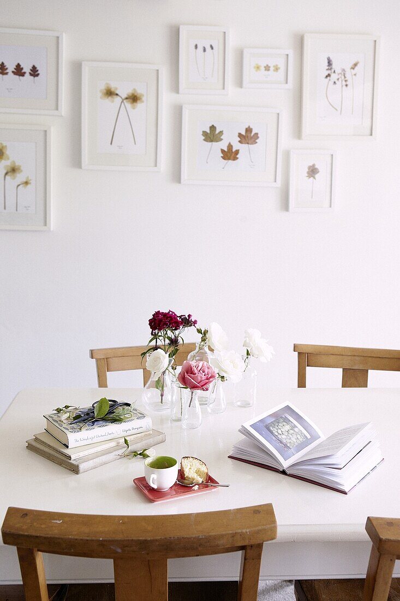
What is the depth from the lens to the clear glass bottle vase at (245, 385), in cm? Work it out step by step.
Edges: (249, 365), (247, 407)
Physical size parallel to the image plane ≈ 12.5 cm
Size in pixels = √((249 - 247)² + (407 - 365)²) = 42 px
Focal length ≈ 530 px
Distance from the camera = focal length · physical size / size in pixels = 530 · 12.5 / 42 = 157.7 cm
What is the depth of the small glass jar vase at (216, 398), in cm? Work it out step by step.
Edges: (216, 379), (216, 414)
Physical size parallel to the image plane ≈ 10.0 cm
Size in pixels = 414 - 379 = 35 px
Distance from the camera = focal length · physical size / size in pixels = 530 · 10.0 / 35 = 151.4 cm
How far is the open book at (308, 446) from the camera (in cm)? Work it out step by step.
Edges: (241, 425), (377, 467)
Physical size parallel to the image plane ≈ 32.6 cm
Size in pixels = √((377 - 241)² + (467 - 425)²) = 142 px
Distance from the camera = focal length · physical size / size in pixels = 530 · 32.6 / 142 = 121.7 cm
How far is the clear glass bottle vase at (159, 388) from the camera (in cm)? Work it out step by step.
Edges: (166, 370), (166, 411)
Physical size parallel to the image plane ≈ 11.4 cm
Size in pixels = 411 - 370 = 41 px
Distance from the camera = focal length · physical size / size in pixels = 530 · 11.4 / 41 = 147.4 cm
